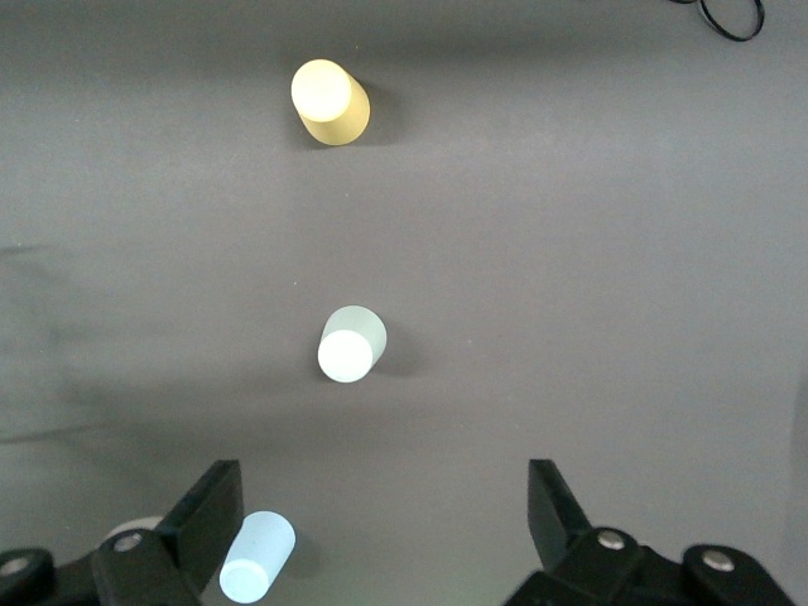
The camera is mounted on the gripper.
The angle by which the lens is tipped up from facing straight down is 10 degrees.
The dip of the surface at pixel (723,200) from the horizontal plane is 0 degrees.
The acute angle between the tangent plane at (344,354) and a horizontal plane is 1 degree.
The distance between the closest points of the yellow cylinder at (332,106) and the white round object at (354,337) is 17.9 centimeters.
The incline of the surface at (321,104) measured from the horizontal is 4 degrees.
